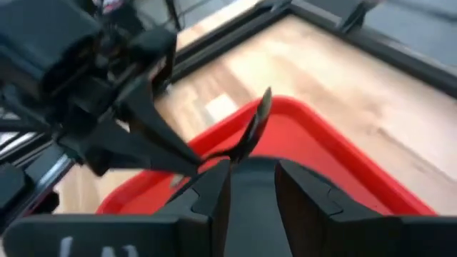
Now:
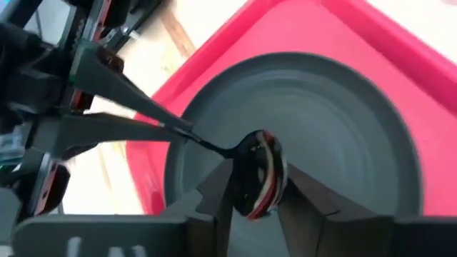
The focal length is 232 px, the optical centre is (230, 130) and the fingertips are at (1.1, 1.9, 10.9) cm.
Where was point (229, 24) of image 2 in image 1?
[226, 122]
